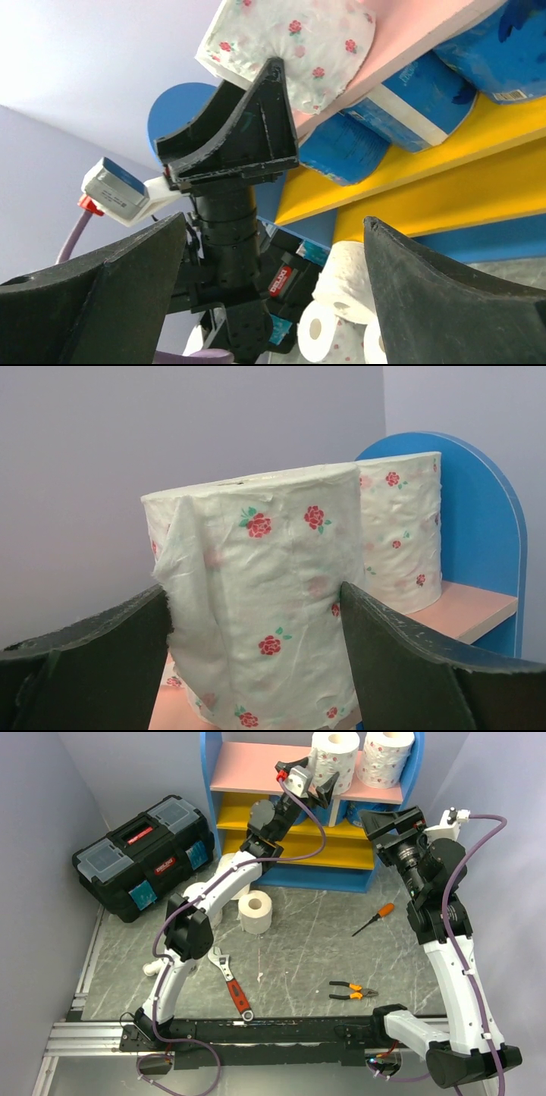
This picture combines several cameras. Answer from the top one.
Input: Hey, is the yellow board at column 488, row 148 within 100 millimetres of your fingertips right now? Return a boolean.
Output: False
